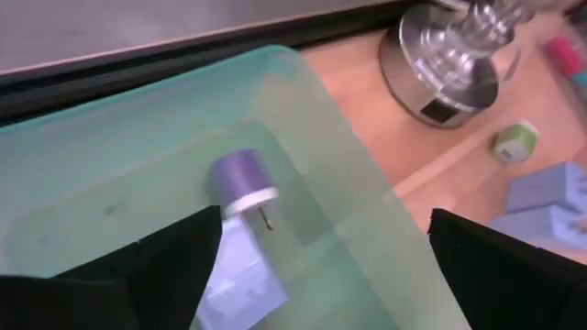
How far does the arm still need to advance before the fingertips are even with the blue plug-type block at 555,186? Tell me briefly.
About 14.6 cm.
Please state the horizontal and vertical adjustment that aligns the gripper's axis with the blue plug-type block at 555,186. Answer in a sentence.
Shift 22.2 cm right and 5.0 cm down.
